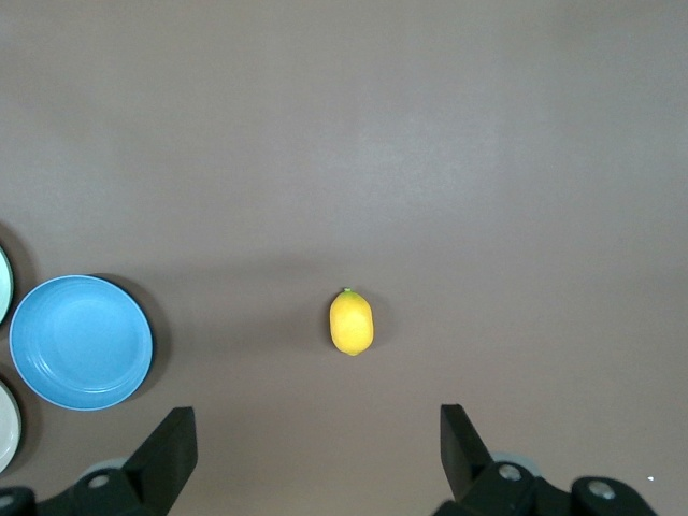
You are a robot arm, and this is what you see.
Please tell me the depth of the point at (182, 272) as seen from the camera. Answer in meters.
0.600m
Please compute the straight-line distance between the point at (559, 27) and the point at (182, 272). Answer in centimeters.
63.0cm
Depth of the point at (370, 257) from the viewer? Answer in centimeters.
60.2cm
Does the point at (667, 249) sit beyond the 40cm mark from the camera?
yes
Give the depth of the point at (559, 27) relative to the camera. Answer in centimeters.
56.7cm
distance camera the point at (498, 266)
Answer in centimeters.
60.5cm
